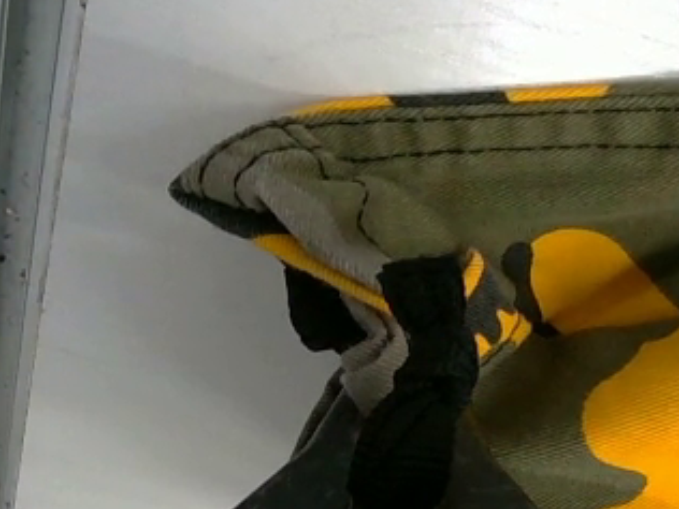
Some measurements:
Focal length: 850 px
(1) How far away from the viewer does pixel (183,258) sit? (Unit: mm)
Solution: 169 mm.
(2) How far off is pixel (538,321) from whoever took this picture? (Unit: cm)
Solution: 16.0 cm.
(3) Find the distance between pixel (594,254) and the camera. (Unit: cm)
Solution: 15.3 cm.
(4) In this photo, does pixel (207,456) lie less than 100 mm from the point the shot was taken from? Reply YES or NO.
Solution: NO.
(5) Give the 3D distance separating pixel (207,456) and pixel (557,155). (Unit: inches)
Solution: 4.3 in.
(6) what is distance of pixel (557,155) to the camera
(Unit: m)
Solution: 0.146 m.
